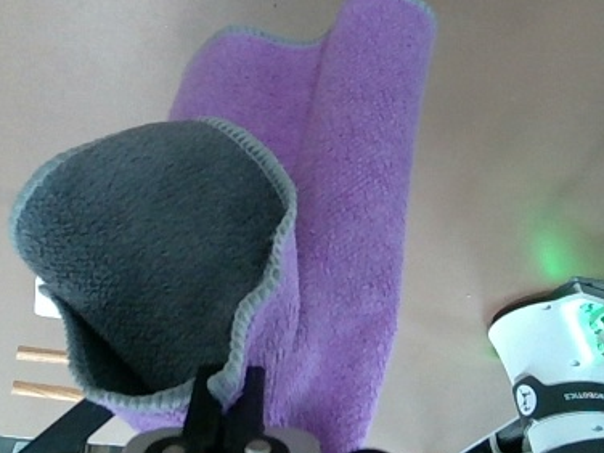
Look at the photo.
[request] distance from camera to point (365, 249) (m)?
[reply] I'd say 0.209 meters.
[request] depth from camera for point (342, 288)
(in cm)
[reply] Maybe 20.7 centimeters.
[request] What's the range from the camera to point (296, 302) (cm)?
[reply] 19.9 centimeters.
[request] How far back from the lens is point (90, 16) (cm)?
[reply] 47.2 centimeters.
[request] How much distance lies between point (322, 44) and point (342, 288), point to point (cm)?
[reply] Looks like 10.0 centimeters.
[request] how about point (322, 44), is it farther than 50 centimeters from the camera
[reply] no
